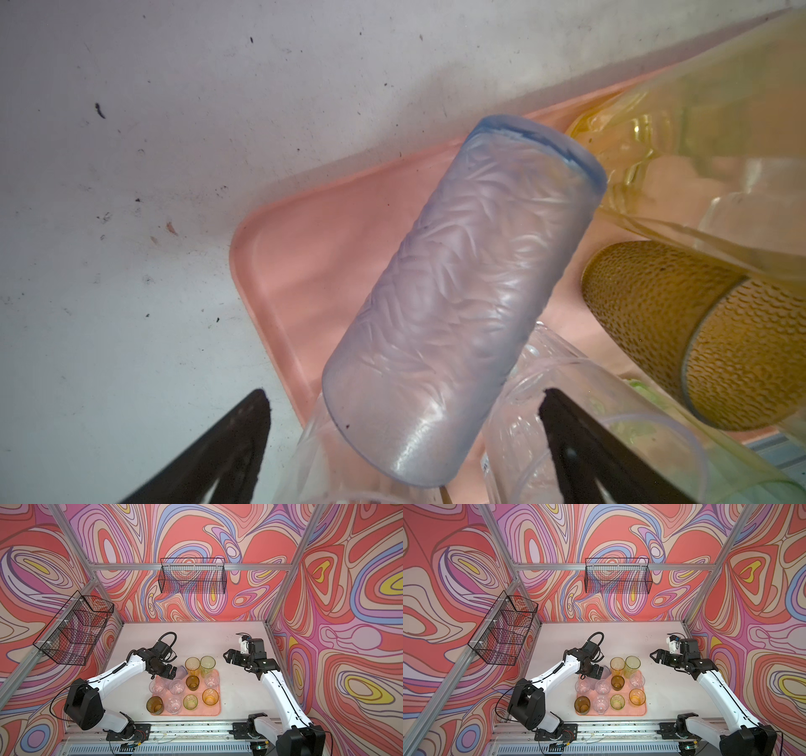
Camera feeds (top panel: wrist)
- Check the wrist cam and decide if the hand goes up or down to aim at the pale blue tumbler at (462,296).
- Up.
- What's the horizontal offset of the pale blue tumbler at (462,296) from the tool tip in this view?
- 2.3 cm right.
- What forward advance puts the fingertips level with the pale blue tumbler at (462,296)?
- About 2.7 cm.
